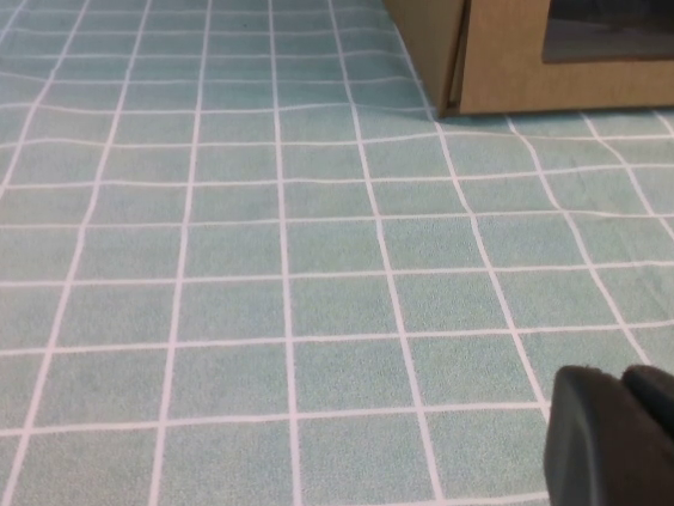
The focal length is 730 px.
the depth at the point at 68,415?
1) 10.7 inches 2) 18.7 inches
1)
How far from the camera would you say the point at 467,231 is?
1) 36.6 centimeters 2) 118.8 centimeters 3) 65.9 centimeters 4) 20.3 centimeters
1)
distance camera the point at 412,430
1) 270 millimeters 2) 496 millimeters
1)
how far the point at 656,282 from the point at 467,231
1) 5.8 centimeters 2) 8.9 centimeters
2)
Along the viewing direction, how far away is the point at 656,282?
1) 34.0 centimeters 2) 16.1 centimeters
1)
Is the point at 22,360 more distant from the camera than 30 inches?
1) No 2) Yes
1)
